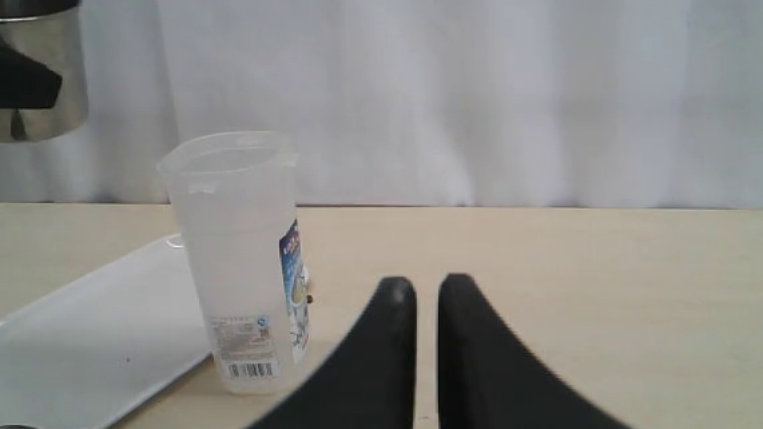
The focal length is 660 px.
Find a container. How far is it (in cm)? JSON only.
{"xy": [229, 179], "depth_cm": 38.0}
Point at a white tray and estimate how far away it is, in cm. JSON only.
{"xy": [92, 349], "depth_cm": 51.5}
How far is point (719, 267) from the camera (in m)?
0.560
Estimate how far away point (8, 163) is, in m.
0.800
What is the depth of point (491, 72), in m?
0.658
